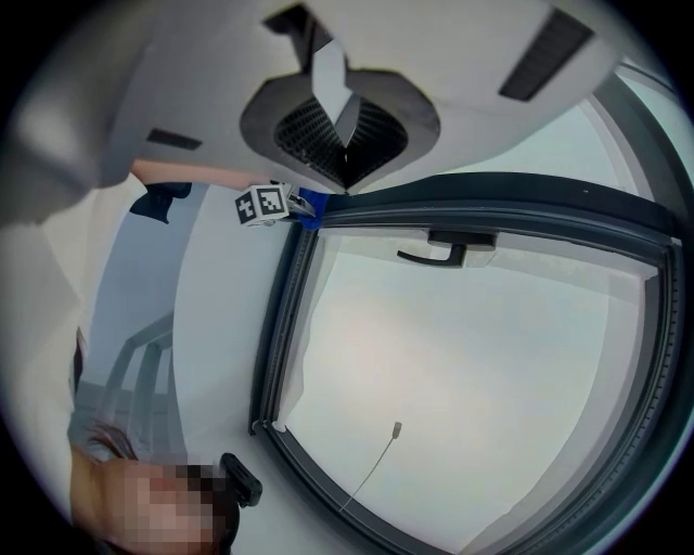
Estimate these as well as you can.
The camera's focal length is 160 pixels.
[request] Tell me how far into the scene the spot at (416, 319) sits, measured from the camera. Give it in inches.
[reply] 11.7 inches
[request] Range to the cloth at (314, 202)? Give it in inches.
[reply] 16.1 inches
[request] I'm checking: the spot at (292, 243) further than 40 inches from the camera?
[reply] No
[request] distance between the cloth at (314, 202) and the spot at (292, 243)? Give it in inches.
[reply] 5.9 inches
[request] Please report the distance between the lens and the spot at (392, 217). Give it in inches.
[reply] 12.4 inches
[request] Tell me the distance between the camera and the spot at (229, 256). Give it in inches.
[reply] 15.0 inches
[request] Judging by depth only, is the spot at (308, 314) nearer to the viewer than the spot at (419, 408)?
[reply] No
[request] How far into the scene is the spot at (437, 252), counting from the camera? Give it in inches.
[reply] 11.7 inches
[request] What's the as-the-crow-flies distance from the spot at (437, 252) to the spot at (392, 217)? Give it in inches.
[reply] 4.5 inches
